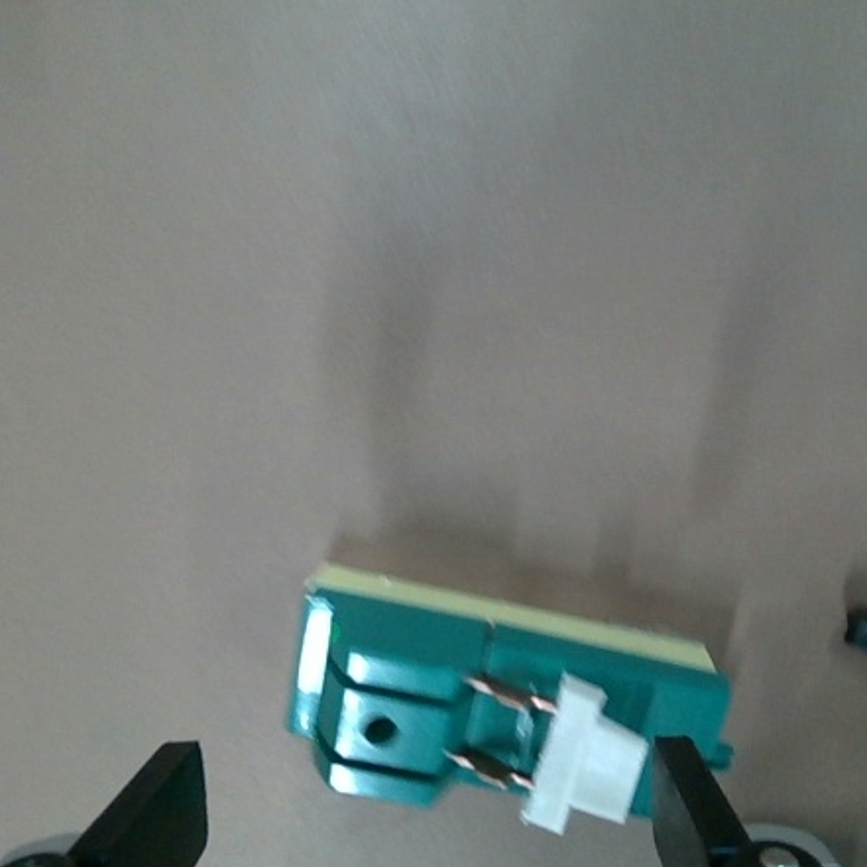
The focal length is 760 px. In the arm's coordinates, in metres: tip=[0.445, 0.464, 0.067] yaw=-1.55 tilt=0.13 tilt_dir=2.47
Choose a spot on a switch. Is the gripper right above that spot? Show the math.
Switch: pixel (494, 710)
Spot straight below the gripper: (442, 700)
Gap right in the picture ≈ 0.012 m
Gap up in the picture ≈ -0.008 m
Picture right, in the arm's axes = (cos(yaw), sin(yaw)) = (cos(-1.55), sin(-1.55)) = (0.021, -1.000)
Picture up, in the arm's axes = (-sin(yaw), cos(yaw)) = (1.000, 0.021)
Move = gap right · picture right + gap up · picture up = 0.012 · (0.021, -1.000) + (-0.008) · (1.000, 0.021) = (-0.008, -0.012) m
Target = tip + move = (0.445, 0.464) + (-0.008, -0.012) = (0.437, 0.452) m
Distance to move = √((-0.008)² + (-0.012)²) = 0.014 m
Lined up (within 0.02 m)? 0.014 < 0.02, so yes
